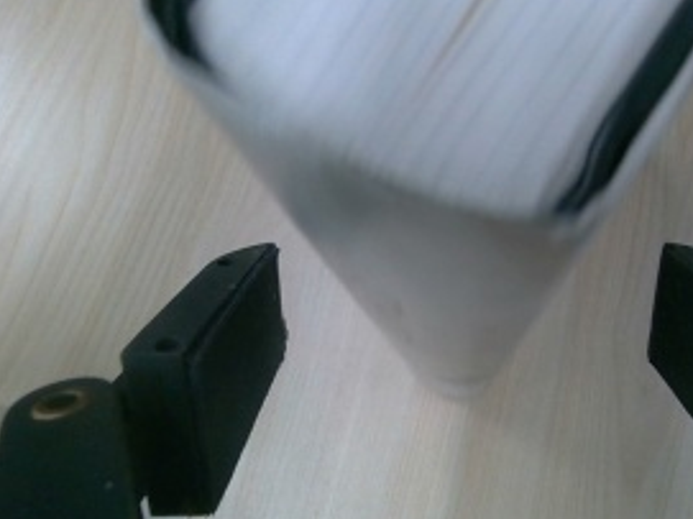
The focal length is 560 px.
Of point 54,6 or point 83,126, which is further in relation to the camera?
point 54,6

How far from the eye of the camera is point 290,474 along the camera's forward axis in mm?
234

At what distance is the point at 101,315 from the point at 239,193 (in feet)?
0.275

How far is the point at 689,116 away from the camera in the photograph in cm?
25.0

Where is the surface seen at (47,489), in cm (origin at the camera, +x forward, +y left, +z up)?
(5.8, 2.9, -2.2)

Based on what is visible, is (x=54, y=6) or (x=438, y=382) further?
(x=54, y=6)

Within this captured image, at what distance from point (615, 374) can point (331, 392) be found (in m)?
0.120

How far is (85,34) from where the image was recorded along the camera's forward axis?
1.050ft

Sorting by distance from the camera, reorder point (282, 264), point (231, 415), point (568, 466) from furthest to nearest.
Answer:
point (282, 264), point (568, 466), point (231, 415)

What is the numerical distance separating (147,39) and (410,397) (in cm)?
23.7

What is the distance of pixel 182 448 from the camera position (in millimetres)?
75

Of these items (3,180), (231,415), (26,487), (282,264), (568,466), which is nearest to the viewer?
(26,487)

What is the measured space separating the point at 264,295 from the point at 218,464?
28mm

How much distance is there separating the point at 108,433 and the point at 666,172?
259 millimetres

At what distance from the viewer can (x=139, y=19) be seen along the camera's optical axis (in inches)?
12.53

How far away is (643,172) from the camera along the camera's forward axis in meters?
0.246

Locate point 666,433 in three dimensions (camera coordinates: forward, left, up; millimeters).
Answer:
(213, -130, -71)

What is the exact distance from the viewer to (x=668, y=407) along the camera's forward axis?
21.6cm

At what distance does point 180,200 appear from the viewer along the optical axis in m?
0.280

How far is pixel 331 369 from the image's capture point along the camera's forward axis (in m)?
0.244

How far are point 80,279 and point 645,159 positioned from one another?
273 millimetres

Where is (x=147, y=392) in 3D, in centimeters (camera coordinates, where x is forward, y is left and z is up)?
(7.2, 2.4, -1.6)

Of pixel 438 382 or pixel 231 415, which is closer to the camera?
pixel 231 415
